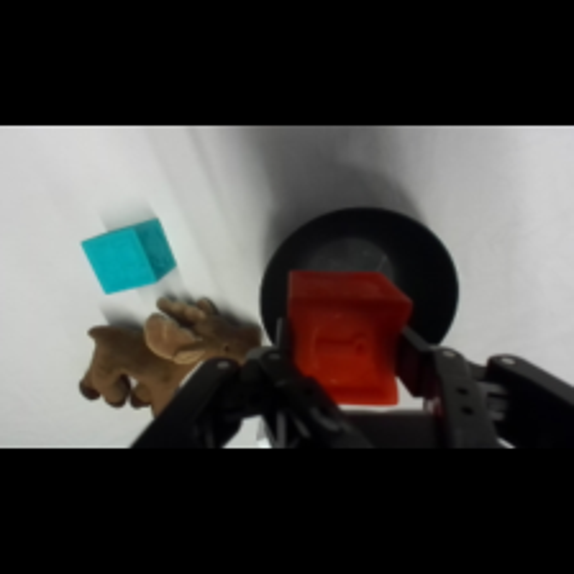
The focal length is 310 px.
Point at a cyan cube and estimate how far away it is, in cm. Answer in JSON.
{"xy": [129, 254], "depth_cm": 28.8}
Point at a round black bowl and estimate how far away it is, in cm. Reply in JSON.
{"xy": [416, 262], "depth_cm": 29.5}
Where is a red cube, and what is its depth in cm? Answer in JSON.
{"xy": [342, 334], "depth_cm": 14.1}
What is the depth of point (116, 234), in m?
0.282
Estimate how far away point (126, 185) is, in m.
0.315
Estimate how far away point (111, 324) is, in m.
0.375
